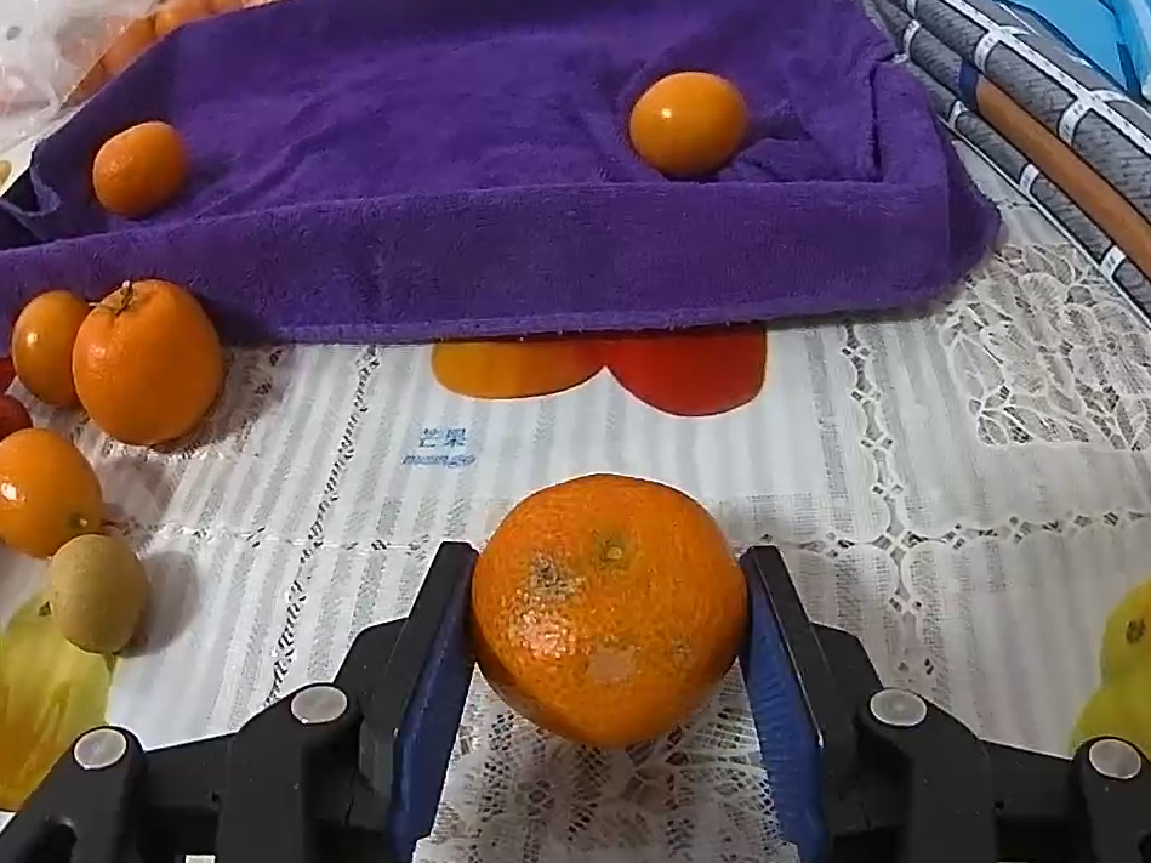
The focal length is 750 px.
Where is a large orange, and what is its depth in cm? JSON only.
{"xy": [610, 608], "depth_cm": 9.5}
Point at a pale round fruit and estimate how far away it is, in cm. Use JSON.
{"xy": [98, 590], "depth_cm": 12.5}
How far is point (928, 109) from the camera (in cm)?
19.1
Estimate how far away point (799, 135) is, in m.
0.224
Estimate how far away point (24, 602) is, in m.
0.139
